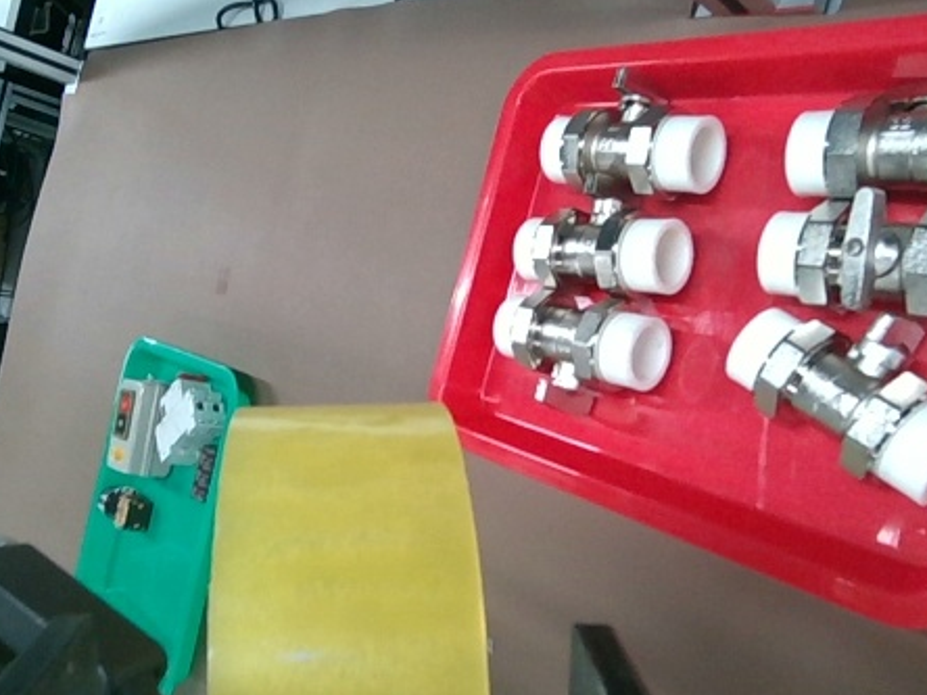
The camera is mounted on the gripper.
sideways offset of the tape roll from fingertips: 0.002 meters to the right
the plain red tray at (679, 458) ahead of fingertips along the gripper's axis: 0.268 meters
the plain red tray sideways correction: 0.166 meters to the right
TCP vertical move in camera frame for the tape roll: up
